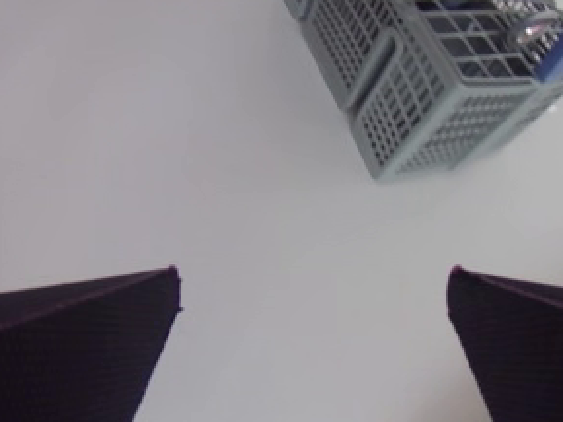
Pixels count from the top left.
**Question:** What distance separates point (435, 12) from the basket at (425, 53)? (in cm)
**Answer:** 2.6 cm

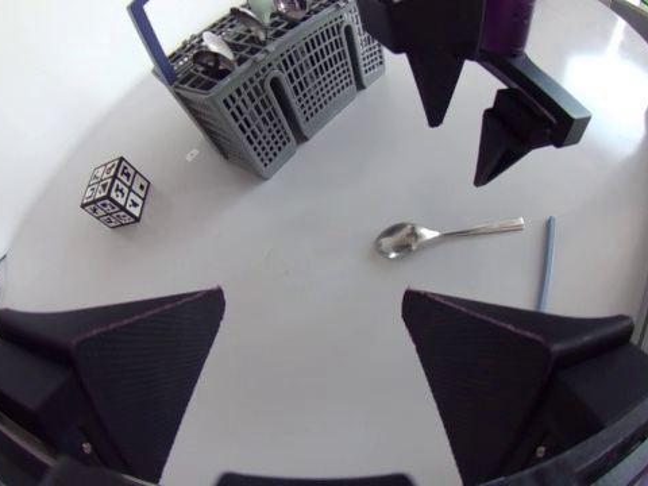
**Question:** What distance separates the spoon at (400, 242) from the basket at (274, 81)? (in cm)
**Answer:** 17.2 cm

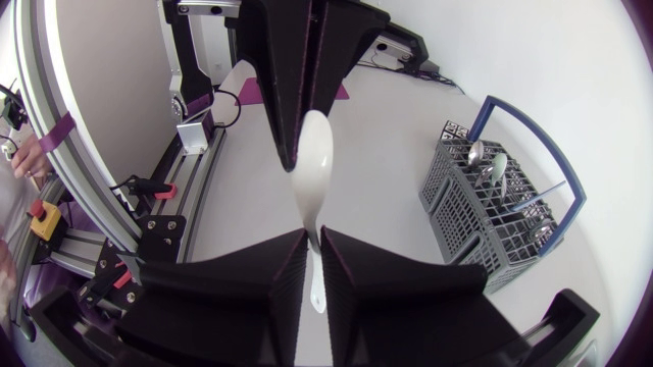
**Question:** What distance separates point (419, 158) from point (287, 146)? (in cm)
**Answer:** 45.2 cm

